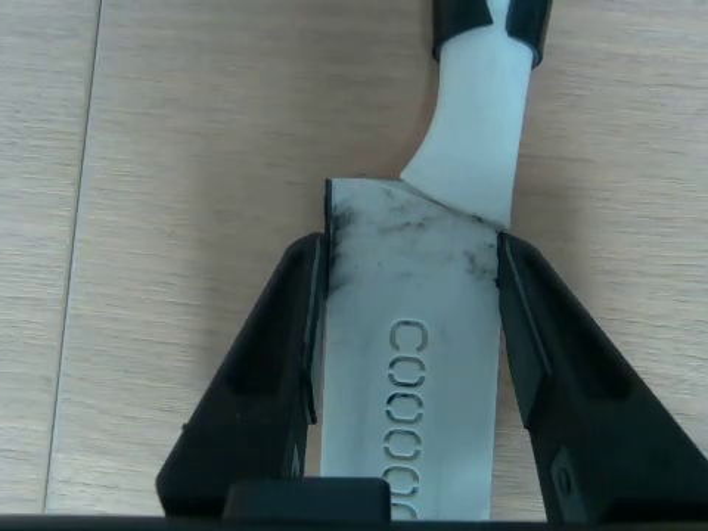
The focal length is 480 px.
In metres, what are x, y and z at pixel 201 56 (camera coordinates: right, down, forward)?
(-0.046, -0.063, 0.145)

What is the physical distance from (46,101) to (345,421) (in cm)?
12.9

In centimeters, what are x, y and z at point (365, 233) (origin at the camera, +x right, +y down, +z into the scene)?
(0.3, -0.8, 12.7)

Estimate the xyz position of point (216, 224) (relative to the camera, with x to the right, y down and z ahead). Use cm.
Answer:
(-4.0, -1.2, 14.1)

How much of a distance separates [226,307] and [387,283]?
0.154 feet

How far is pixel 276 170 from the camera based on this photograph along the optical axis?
0.141 m

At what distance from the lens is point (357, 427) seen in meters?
0.124

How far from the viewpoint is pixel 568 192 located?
134 mm

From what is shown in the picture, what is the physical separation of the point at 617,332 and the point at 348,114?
0.099 meters

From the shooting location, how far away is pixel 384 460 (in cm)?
12.4

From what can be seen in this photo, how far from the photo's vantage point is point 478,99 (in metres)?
0.123

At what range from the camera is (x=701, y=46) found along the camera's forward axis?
0.443 ft

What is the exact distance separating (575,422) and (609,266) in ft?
0.226

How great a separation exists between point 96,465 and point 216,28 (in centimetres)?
13.2

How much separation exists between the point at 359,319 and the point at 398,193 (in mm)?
35

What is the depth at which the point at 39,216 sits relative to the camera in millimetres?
145

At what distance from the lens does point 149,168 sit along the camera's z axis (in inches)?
5.65

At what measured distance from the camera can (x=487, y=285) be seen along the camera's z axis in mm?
126
